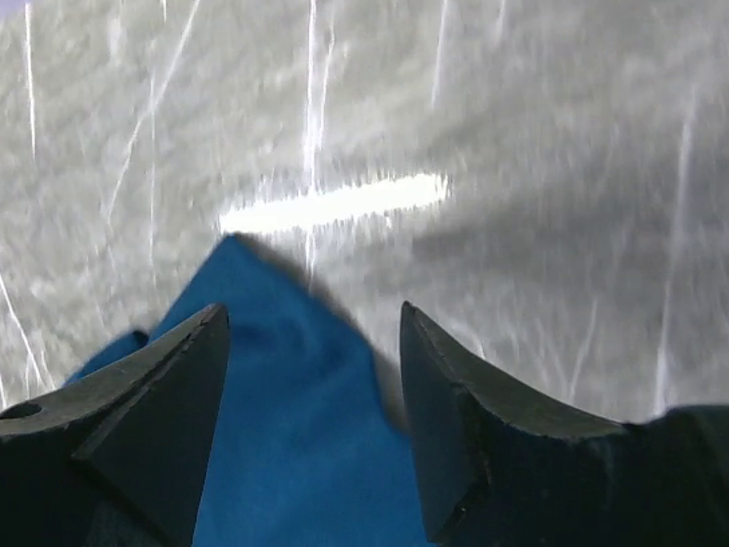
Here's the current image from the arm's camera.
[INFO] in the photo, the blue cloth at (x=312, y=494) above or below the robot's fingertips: below
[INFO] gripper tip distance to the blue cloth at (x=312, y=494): 4.0 in
